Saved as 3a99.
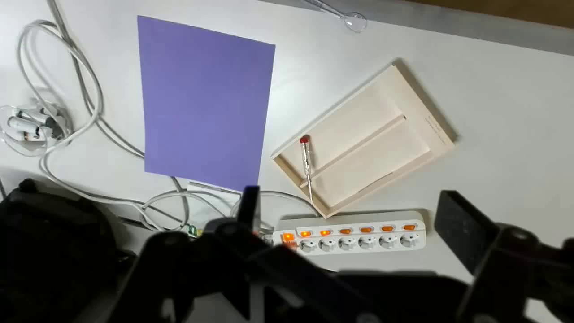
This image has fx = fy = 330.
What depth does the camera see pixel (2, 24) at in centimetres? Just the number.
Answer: 64.5
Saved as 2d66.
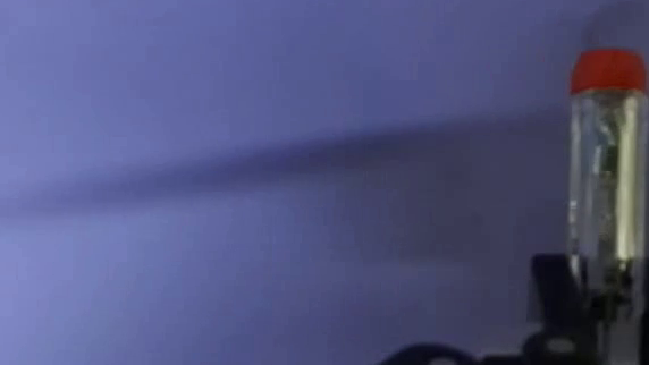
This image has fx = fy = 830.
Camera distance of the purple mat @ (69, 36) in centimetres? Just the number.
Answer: 18.5
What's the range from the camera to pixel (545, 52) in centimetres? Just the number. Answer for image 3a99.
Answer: 50.6
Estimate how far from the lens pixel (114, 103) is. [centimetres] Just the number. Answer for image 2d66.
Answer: 18.7
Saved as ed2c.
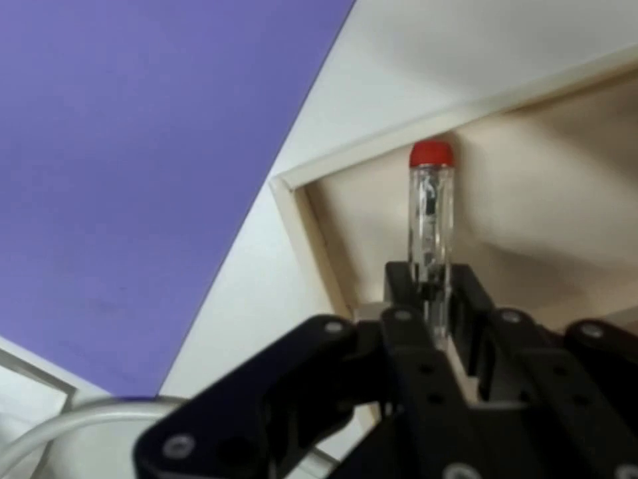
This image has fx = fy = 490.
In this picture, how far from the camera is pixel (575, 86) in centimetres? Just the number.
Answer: 18.1
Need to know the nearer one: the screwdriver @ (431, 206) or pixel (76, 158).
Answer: screwdriver @ (431, 206)
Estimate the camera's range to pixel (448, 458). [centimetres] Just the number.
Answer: 7.1
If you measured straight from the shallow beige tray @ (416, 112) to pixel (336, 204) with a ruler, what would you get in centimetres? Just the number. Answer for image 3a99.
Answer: 25.4
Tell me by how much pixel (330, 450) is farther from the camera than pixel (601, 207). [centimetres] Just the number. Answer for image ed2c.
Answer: 3.5
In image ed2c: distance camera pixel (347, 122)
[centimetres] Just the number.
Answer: 19.4
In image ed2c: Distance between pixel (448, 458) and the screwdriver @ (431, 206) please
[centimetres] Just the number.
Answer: 10.8
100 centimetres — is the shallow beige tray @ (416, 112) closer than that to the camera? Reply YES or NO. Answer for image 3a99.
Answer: YES
